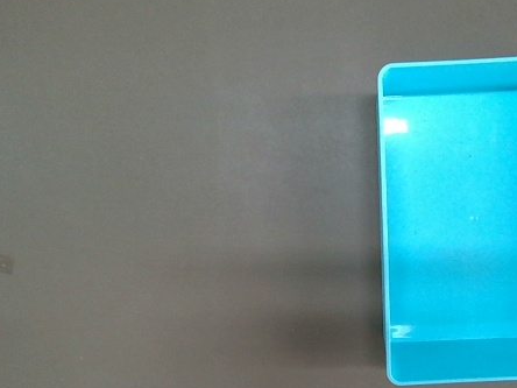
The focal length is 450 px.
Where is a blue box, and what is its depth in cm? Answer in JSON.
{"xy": [508, 152], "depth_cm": 52.4}
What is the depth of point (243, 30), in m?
0.520
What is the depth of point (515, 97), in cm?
51.6
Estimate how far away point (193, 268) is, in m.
0.559
